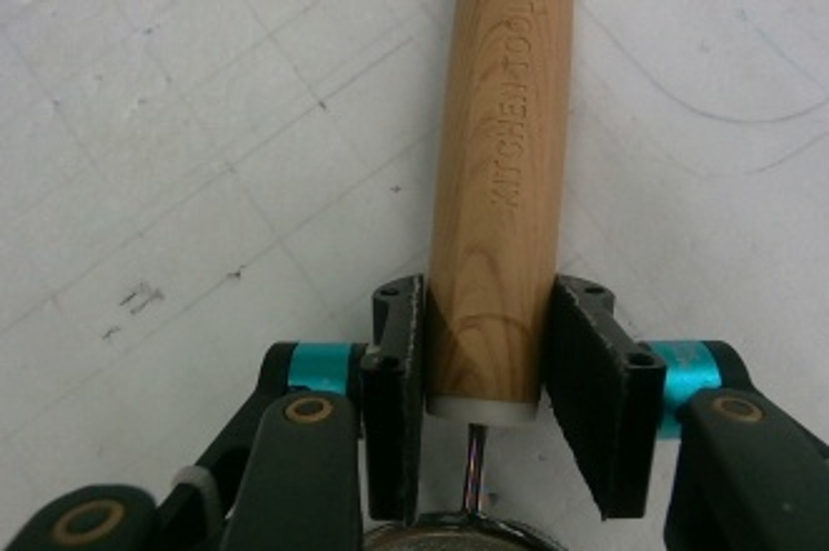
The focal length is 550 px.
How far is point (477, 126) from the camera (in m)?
0.089
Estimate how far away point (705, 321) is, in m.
0.105
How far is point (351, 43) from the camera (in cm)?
11.5
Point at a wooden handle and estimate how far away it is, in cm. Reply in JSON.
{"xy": [509, 58], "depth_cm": 8.9}
